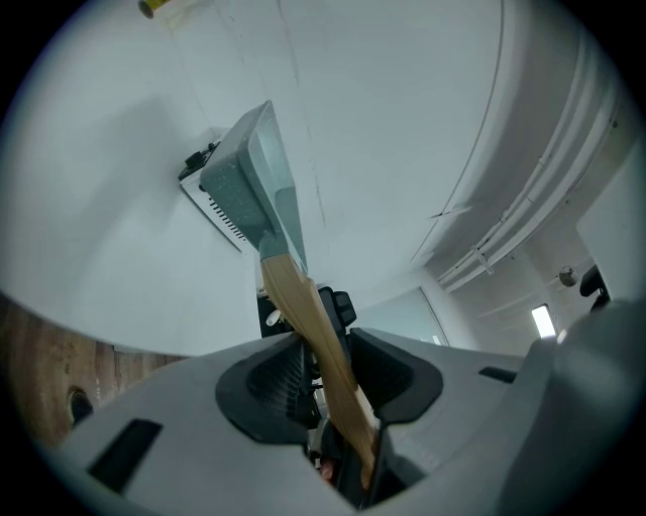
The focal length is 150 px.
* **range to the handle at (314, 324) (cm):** 8
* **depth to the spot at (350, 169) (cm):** 44
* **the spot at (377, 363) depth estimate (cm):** 7
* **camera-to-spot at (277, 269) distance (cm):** 8
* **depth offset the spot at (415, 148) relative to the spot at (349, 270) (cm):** -79
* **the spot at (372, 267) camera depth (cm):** 123
